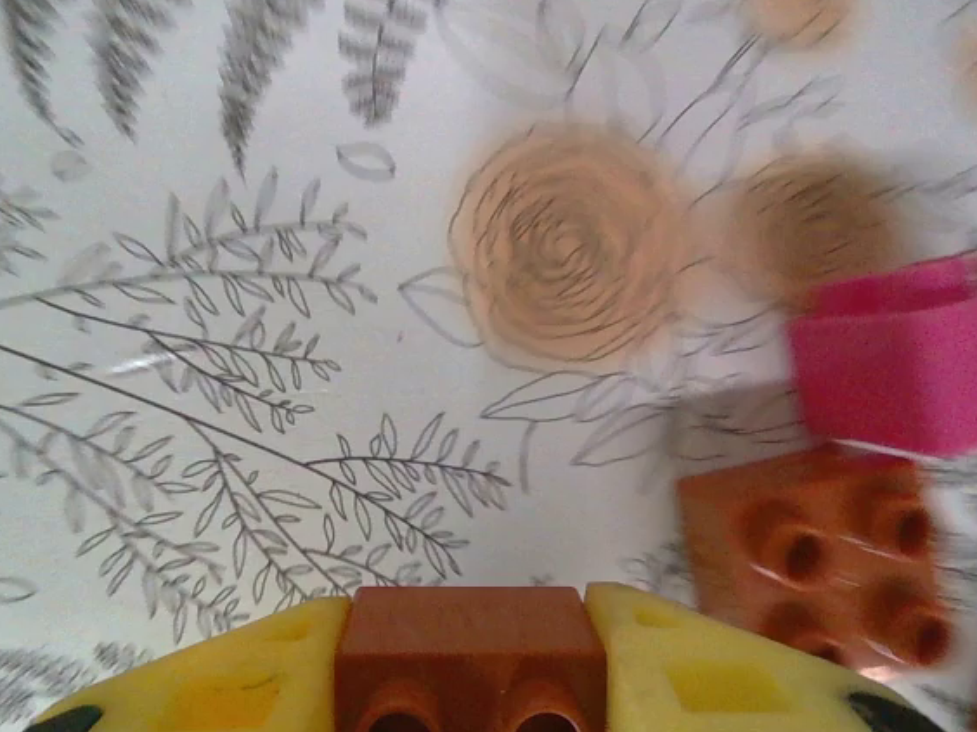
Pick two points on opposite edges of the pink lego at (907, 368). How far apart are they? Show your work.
Actual size: about 2.6 cm
Opposite edges: (893, 272), (921, 456)
Size in pixels = sqrt((921 - 893)^2 + (456 - 272)^2) = 186 px
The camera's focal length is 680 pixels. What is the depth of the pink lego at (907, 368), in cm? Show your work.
Depth = focal length * actual size / size in pixels = 680 * 2.6 / 186 = 9.5 cm
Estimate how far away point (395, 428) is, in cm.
11.1
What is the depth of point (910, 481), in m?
0.097
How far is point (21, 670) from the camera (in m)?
0.109
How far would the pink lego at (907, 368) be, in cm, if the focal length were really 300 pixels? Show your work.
Depth = focal length * actual size / size in pixels = 300 * 2.6 / 186 = 4.2 cm
